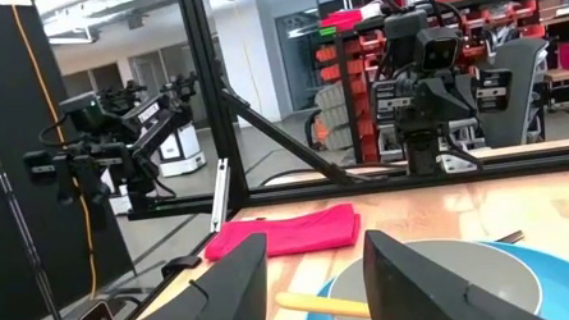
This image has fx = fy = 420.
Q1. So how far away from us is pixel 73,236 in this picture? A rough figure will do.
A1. approx. 2.5 meters

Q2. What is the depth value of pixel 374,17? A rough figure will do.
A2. approx. 2.3 meters

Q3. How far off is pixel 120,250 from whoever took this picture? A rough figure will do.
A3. approx. 2.8 meters

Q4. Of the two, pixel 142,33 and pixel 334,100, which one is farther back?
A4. pixel 142,33

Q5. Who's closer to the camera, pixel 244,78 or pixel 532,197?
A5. pixel 532,197

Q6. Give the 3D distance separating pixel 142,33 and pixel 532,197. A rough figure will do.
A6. approx. 5.2 meters

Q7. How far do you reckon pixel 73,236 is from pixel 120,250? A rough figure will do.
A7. approx. 0.4 meters

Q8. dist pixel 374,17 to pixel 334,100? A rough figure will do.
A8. approx. 0.6 meters

